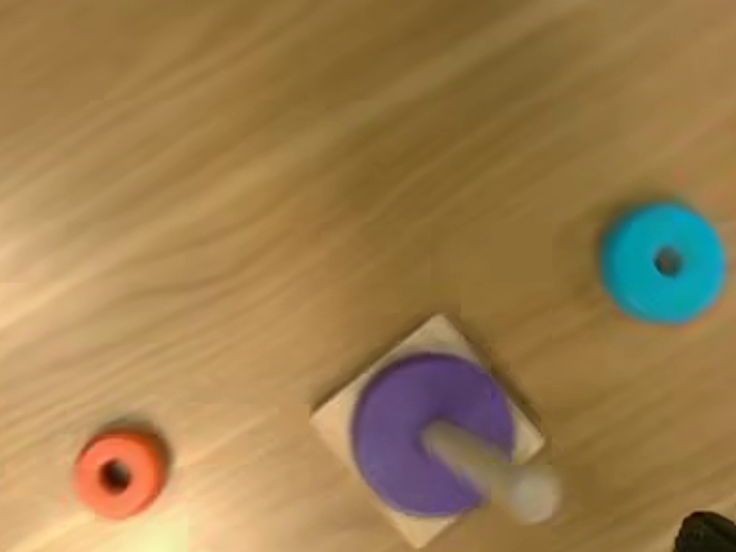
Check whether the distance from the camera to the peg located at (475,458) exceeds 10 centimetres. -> yes
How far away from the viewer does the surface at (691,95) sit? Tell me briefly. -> About 41.2 centimetres.
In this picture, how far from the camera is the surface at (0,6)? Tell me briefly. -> Somewhere near 37.5 centimetres.
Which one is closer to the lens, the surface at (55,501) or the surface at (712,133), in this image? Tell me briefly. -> Should be the surface at (55,501).
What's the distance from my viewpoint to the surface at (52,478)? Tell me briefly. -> About 35.8 centimetres from the camera.
